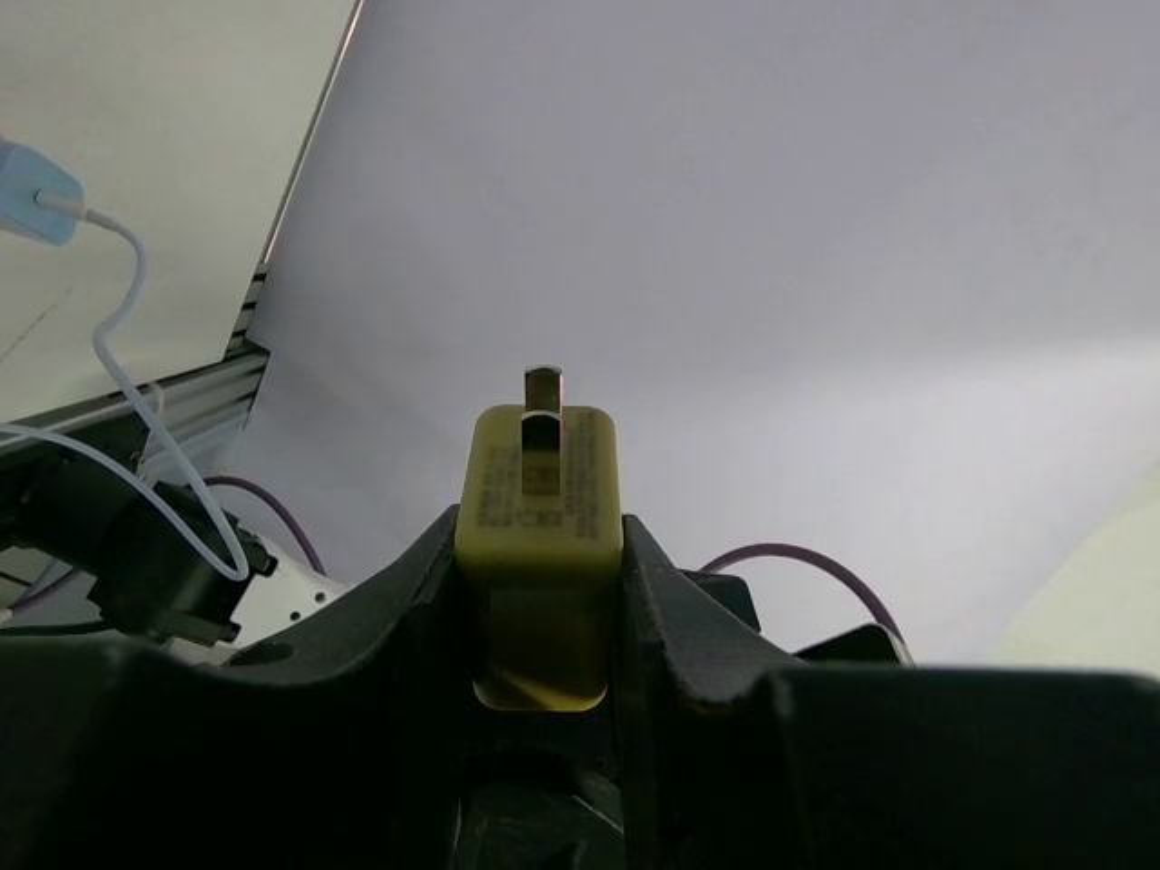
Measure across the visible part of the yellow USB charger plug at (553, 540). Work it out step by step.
True size ≈ 2.7 cm
Endpoints: (455, 540), (622, 540)
Apparent size = 622 − 455 = 167 px
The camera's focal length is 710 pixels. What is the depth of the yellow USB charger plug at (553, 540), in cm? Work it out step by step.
Distance = focal length × true size / apparent size = 710 × 2.7 / 167 = 11.5 cm
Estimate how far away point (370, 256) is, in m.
0.687
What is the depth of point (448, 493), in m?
0.750
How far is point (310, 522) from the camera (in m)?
0.770
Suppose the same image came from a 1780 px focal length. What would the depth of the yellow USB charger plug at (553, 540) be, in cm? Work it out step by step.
Distance = focal length × true size / apparent size = 1780 × 2.7 / 167 = 28.8 cm
